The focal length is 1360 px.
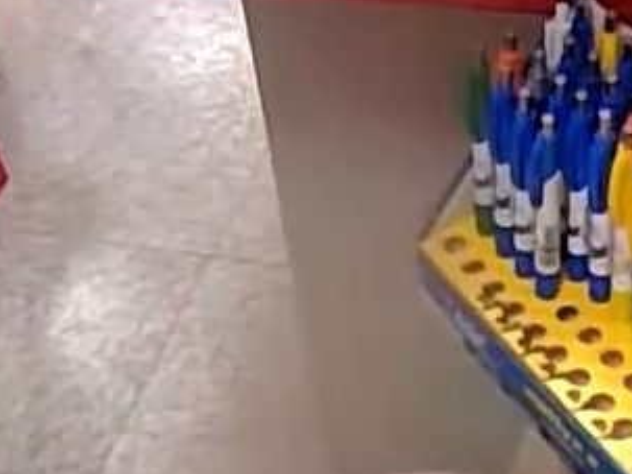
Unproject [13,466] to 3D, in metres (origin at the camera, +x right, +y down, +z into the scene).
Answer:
(-0.267, 0.203, 1.234)

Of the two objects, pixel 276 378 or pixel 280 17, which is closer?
pixel 280 17

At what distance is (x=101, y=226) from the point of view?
145.5 centimetres

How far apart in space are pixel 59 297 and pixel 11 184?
0.517 feet

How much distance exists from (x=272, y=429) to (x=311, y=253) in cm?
29.9

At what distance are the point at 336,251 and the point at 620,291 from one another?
43.9 centimetres

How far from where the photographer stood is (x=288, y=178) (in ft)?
3.031

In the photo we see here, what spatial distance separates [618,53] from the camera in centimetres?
56.1

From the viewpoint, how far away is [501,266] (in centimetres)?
62.0

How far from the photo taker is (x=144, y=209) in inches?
57.72

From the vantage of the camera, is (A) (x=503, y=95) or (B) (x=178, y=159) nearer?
(A) (x=503, y=95)

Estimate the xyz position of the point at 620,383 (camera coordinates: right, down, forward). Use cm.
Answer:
(12.9, 6.2, 57.0)

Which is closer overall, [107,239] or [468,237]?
[468,237]

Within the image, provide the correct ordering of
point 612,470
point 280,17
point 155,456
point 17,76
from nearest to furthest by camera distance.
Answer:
point 612,470 < point 280,17 < point 155,456 < point 17,76

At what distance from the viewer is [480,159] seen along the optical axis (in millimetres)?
604

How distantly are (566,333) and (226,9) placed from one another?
1.136 meters

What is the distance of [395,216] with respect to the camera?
38.01 inches

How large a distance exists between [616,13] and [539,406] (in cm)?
17.2

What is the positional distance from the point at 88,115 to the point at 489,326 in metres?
1.039

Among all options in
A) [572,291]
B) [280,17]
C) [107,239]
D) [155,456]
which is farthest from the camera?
[107,239]

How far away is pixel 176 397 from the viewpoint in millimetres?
1298

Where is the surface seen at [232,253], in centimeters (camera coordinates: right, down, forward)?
(-8.5, 1.7, 141.5)

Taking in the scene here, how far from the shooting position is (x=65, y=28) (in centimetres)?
165.7
